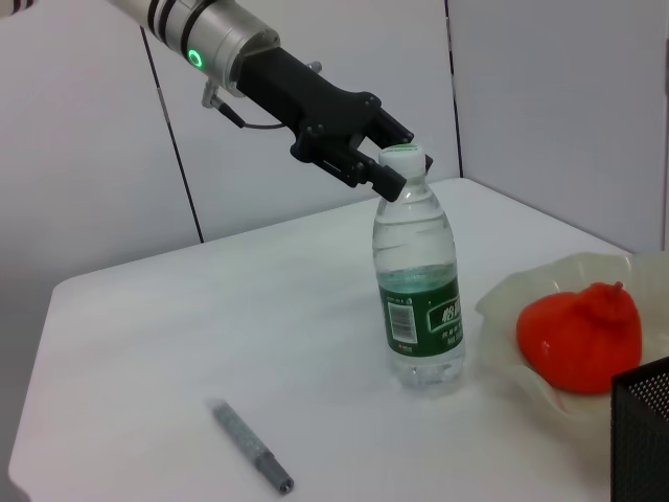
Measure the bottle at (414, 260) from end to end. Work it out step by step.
True size ≈ 18.4 cm
Edges: (402, 146), (429, 386)
Size in pixels = √((429 − 402)² + (386 − 146)²) = 242 px
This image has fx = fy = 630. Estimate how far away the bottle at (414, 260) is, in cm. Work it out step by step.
Distance from the camera = focal length × true size / size in pixels = 630 × 18.4 / 242 = 47.9 cm
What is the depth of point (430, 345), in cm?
46.3
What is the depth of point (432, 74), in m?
0.893
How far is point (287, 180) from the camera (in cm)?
89.2
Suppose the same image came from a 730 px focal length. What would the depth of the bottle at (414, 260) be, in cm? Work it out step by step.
Distance from the camera = focal length × true size / size in pixels = 730 × 18.4 / 242 = 55.5 cm
